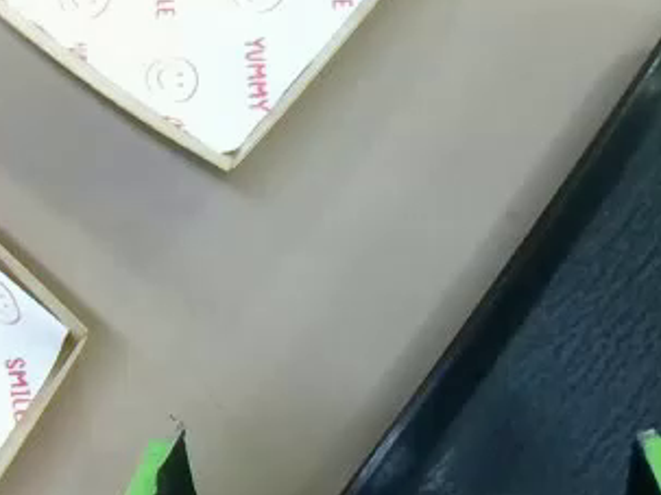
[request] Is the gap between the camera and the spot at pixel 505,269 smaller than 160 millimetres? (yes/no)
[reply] no
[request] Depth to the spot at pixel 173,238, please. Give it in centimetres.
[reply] about 25 centimetres
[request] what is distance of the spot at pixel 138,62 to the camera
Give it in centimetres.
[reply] about 26 centimetres
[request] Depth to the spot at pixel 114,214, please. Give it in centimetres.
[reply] about 25 centimetres
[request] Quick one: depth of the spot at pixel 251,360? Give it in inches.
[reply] about 10 inches
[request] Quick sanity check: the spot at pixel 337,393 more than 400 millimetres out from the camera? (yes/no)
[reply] no
